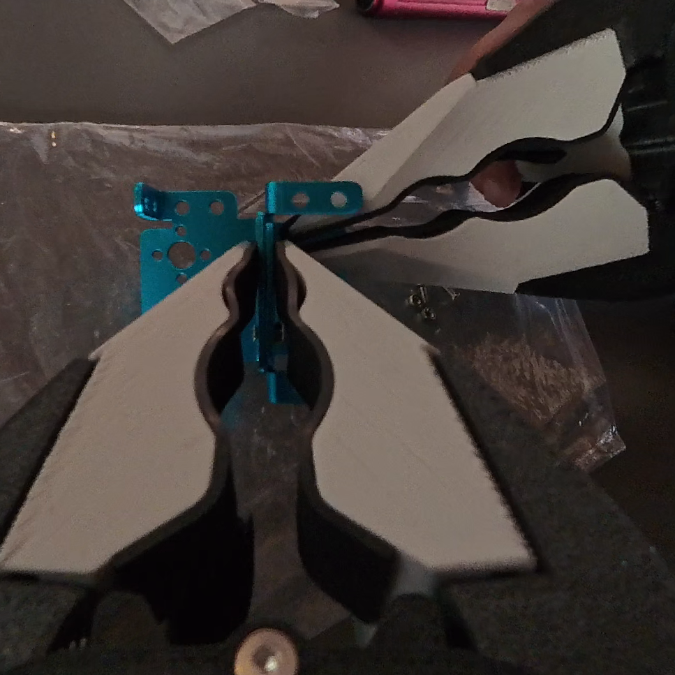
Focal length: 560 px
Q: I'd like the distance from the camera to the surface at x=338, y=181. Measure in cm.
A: Looks like 15.3 cm.
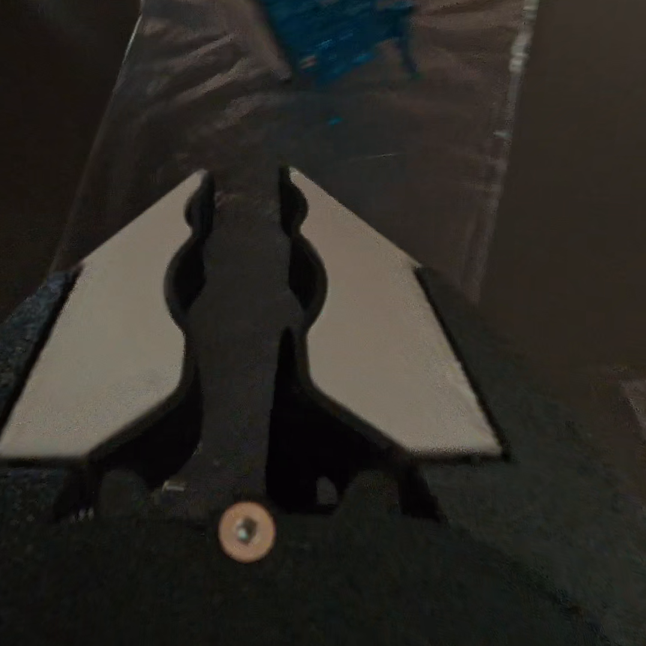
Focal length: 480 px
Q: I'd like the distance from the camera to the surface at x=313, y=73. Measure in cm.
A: Looks like 16.7 cm.
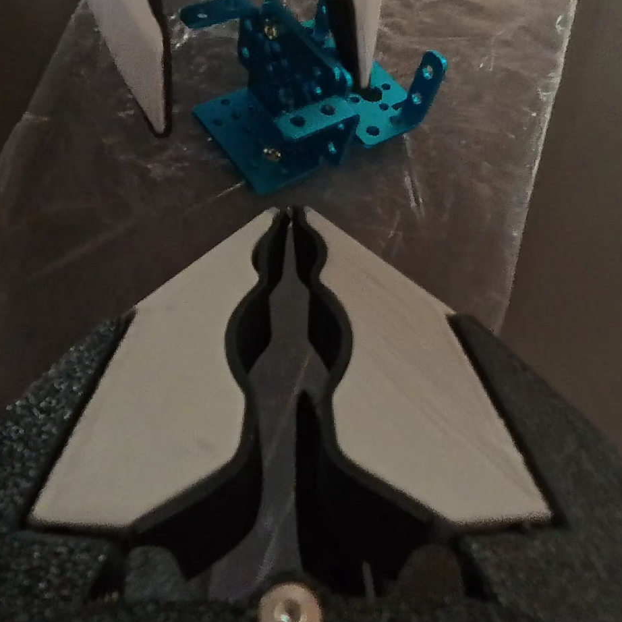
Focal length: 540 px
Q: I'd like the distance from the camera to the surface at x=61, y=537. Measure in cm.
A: Looks like 6.4 cm.
